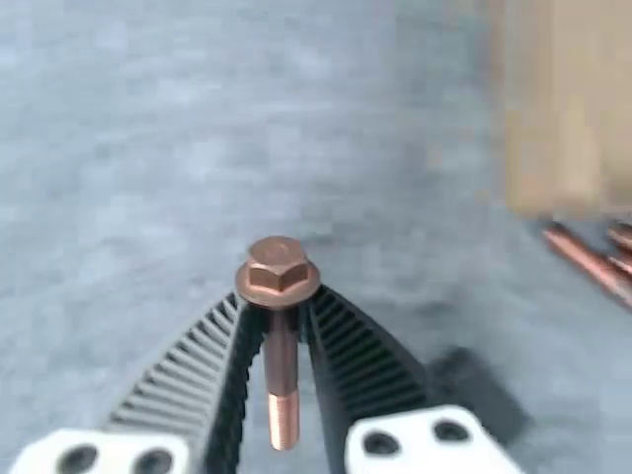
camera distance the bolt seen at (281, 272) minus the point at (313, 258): -3in
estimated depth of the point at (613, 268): 7in
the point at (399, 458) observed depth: 3in
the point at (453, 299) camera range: 7in
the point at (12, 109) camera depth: 7in
